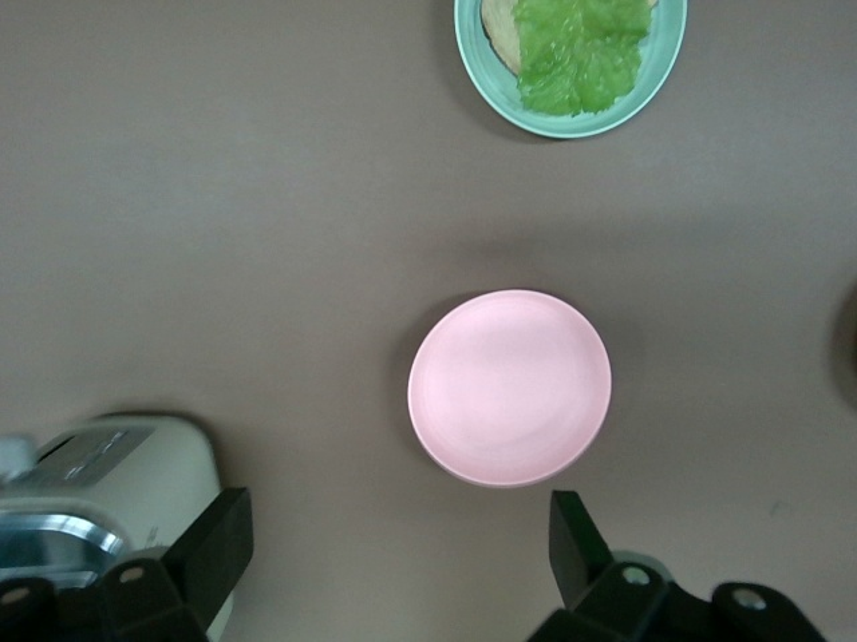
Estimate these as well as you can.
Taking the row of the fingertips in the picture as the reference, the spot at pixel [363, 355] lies above it.
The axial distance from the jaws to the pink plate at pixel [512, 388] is 362 millimetres.
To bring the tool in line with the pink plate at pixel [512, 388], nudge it right.
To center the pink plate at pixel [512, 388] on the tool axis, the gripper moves 90 millimetres to the right and 32 millimetres down.
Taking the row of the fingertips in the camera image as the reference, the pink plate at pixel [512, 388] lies above it.
